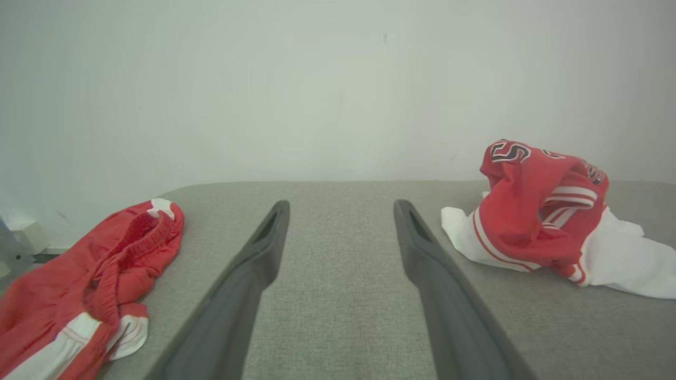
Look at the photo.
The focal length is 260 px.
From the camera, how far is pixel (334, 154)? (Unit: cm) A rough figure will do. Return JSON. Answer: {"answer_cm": 61}
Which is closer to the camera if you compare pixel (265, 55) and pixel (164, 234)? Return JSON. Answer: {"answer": "pixel (164, 234)"}
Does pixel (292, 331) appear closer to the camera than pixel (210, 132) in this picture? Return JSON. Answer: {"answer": true}
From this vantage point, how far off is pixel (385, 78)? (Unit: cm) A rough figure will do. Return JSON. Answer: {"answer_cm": 54}
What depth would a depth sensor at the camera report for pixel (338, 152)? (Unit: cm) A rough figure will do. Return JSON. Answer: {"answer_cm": 61}
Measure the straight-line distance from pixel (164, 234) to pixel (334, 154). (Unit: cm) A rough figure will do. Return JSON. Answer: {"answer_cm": 40}
